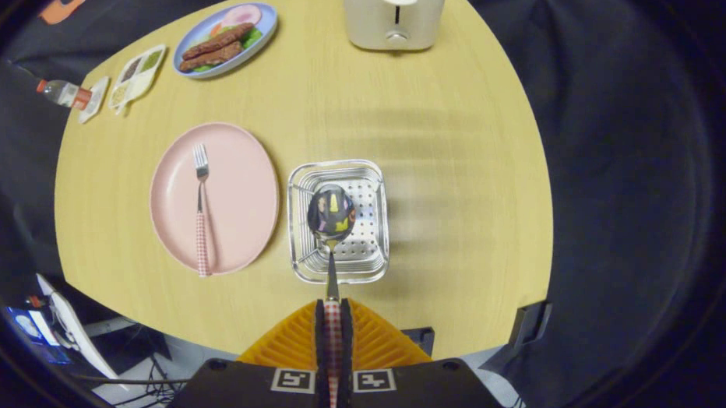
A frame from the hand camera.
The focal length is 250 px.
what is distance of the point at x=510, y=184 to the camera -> 29.2 centimeters.
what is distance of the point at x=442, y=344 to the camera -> 27.0 centimeters.
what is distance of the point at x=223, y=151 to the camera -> 28.0 centimeters.
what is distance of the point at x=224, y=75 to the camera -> 29.7 centimeters.
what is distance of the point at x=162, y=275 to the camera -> 27.1 centimeters.
